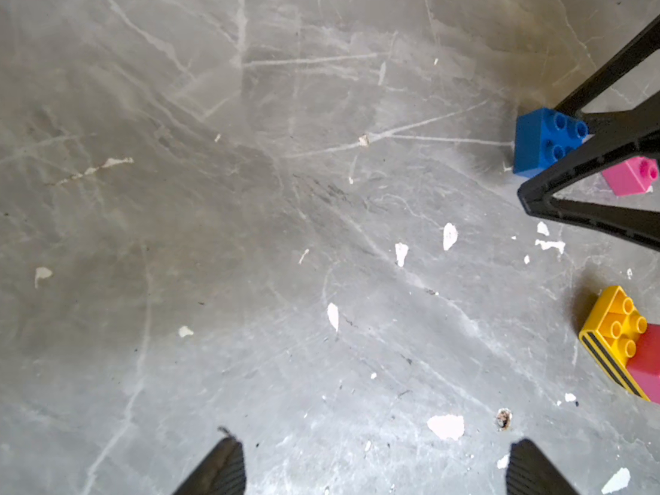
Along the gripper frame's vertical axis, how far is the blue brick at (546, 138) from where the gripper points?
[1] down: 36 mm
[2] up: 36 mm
2
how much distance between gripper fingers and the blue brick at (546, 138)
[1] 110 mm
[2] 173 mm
2
